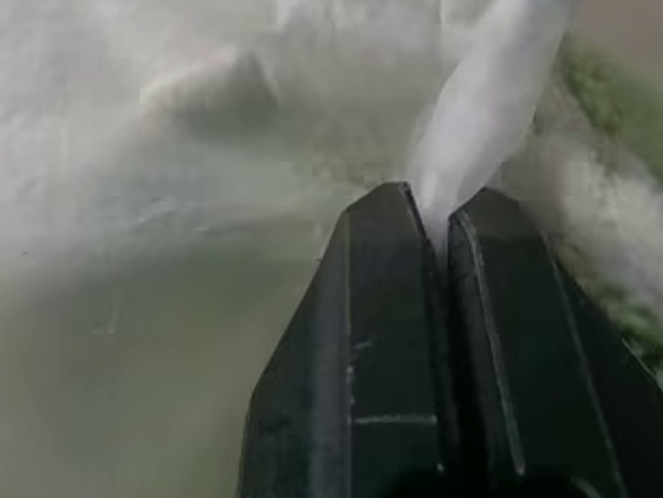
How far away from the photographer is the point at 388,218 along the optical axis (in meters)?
0.08

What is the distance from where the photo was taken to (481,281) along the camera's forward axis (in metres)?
0.07

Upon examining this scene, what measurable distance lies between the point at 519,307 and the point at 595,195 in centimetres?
2.9

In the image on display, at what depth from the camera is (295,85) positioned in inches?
4.24

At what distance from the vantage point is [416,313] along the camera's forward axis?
69mm

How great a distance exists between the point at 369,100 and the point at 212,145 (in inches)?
0.81

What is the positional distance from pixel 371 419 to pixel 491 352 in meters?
0.01

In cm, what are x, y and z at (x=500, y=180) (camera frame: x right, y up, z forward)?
(1.8, 0.7, 9.0)

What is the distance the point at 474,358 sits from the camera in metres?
0.07

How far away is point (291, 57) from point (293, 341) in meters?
0.05

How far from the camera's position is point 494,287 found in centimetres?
7.1

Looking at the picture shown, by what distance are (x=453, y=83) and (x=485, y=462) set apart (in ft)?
0.16

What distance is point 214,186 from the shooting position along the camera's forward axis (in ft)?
0.35

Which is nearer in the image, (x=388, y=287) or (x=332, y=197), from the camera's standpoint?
(x=388, y=287)

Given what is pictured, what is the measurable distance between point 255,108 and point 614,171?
0.146ft

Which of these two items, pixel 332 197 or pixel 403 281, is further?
pixel 332 197

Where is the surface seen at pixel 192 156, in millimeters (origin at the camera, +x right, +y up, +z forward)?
(-17, 12, 107)

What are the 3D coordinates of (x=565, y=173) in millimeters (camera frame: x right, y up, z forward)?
(26, 8, 94)

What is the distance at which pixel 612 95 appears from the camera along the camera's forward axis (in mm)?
110

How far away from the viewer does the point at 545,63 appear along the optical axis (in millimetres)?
96
